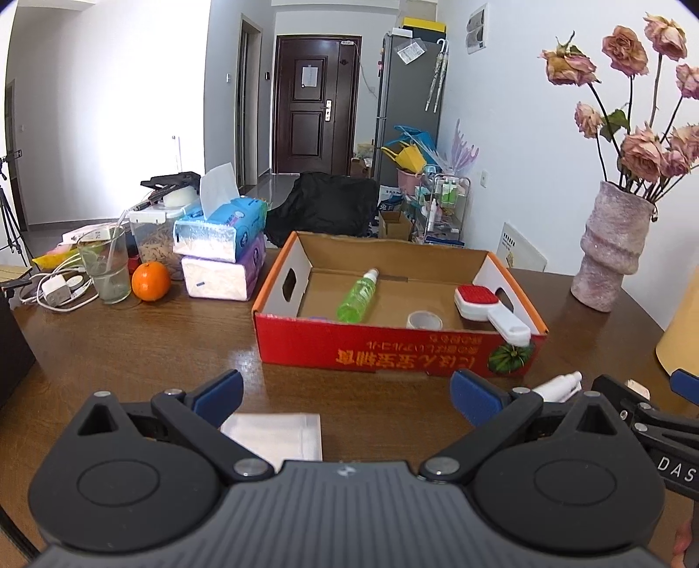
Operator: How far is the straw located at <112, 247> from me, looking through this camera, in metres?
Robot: Roughly 0.393 metres.
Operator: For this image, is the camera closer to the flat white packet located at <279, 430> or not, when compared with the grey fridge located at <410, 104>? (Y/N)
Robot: Y
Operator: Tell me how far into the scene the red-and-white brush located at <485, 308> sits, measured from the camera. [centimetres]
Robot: 37.4 centimetres, roughly.
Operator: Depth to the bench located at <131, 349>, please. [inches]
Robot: About 13.6 inches.
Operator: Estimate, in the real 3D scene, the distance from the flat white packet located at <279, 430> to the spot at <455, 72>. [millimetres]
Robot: Around 2788 millimetres, point to point.
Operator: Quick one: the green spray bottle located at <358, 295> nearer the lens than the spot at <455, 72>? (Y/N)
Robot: Y
